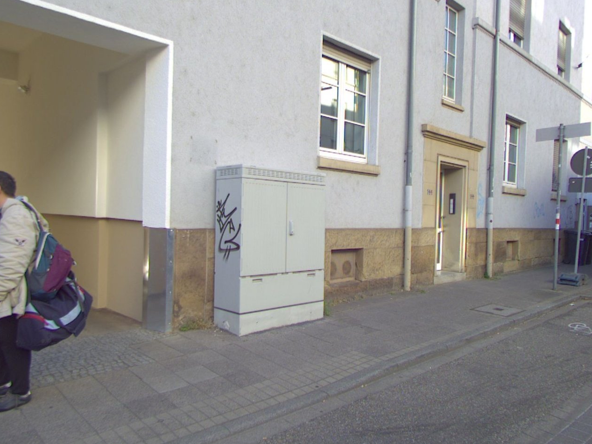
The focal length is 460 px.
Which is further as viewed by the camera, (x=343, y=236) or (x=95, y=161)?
(x=343, y=236)

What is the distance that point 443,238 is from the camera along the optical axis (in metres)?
10.4

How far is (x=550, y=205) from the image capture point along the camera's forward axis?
14.0 meters

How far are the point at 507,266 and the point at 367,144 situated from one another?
6117 millimetres

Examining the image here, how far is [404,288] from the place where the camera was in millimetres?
8330

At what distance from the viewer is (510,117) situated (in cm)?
1205

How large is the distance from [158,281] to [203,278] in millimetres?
512

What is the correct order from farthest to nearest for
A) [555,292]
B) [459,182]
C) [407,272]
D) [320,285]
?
1. [459,182]
2. [555,292]
3. [407,272]
4. [320,285]

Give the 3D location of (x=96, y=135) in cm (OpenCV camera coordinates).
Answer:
(-265, -111, 608)

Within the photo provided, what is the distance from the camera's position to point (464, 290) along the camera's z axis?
8506mm

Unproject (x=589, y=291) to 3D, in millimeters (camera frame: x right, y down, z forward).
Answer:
(5702, 1302, 9228)

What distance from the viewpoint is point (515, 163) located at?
12866 mm

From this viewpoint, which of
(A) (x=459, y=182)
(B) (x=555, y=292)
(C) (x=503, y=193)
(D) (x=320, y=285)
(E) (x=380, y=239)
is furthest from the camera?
(C) (x=503, y=193)

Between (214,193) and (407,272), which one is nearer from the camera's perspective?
(214,193)

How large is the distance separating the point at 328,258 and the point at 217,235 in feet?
6.82

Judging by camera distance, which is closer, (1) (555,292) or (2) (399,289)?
(2) (399,289)

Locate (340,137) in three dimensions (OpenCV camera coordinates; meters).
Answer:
(0.70, -1.28, 7.38)

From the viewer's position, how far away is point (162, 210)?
5.11m

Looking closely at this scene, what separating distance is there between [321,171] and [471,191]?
4916mm

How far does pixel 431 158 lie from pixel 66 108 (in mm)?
6460

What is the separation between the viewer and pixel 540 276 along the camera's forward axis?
10991 millimetres

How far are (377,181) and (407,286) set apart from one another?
1921 millimetres

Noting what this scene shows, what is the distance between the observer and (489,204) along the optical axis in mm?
10950
